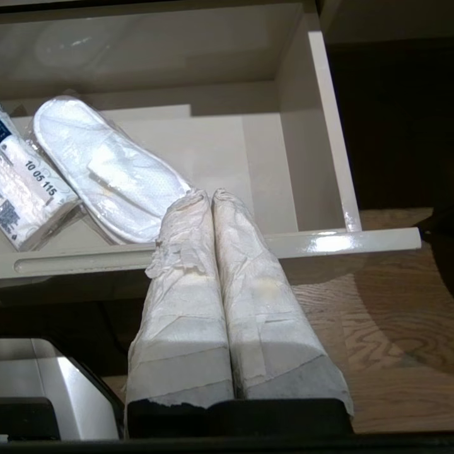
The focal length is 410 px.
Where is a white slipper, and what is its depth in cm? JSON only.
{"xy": [127, 185], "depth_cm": 50.3}
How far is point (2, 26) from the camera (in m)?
0.479
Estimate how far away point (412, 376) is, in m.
0.876
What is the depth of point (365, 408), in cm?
86.4
